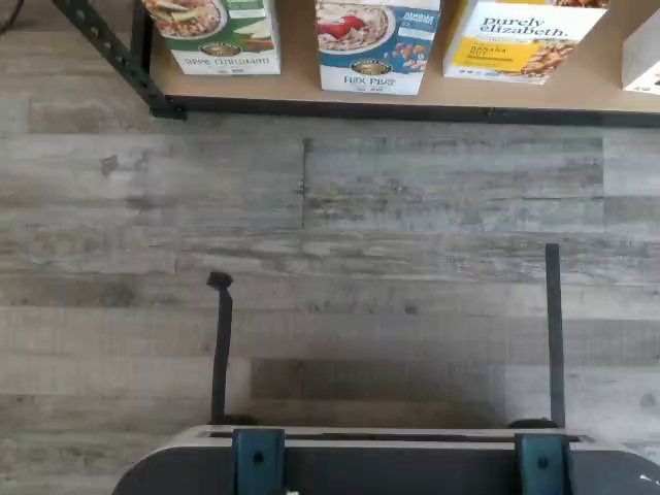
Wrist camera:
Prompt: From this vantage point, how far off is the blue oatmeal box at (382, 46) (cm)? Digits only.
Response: 68.9

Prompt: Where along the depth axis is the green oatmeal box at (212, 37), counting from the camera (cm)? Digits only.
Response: 70.5

